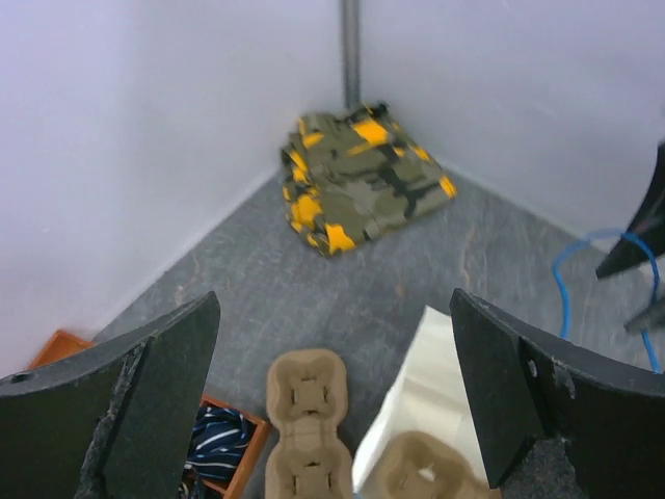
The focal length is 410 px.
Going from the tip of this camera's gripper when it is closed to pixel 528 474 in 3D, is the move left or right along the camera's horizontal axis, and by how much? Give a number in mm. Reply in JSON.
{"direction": "right", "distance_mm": 44}

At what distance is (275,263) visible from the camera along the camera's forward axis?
0.69 m

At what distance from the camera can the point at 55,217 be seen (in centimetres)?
50.4

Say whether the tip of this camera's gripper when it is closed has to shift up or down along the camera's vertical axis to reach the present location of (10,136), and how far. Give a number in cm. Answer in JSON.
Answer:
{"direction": "up", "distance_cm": 13.8}

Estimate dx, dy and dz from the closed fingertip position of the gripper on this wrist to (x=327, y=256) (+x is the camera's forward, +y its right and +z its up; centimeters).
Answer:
(54.2, -1.7, 1.0)

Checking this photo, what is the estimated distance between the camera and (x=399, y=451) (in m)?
0.49

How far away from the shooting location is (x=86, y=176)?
50.9cm

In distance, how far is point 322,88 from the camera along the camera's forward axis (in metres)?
0.79

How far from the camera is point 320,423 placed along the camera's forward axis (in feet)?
1.67

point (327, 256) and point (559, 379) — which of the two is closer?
point (559, 379)

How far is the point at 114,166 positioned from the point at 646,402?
1.969 feet

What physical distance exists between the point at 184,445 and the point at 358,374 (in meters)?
0.49

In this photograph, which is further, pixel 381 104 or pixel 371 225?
pixel 381 104

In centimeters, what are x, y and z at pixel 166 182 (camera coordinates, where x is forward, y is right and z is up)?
(61.4, -26.0, 10.4)

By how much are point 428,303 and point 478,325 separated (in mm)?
531

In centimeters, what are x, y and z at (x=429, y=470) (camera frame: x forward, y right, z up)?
(51.0, 11.5, -27.7)

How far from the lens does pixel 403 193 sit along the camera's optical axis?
71.0cm

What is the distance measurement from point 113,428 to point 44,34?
1.564 ft

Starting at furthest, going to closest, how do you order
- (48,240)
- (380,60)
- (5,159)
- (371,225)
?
(380,60) → (371,225) → (48,240) → (5,159)

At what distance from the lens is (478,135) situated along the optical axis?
733 millimetres

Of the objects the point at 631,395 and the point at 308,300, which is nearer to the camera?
the point at 631,395

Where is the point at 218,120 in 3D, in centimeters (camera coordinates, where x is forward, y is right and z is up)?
(63.3, -18.7, 20.4)

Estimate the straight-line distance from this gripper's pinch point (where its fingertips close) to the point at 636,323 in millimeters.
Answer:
269

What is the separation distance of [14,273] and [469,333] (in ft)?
1.90

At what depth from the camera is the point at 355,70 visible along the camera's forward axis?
0.81 meters

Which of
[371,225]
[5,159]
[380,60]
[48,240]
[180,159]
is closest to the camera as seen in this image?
[5,159]

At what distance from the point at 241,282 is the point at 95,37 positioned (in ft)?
1.26
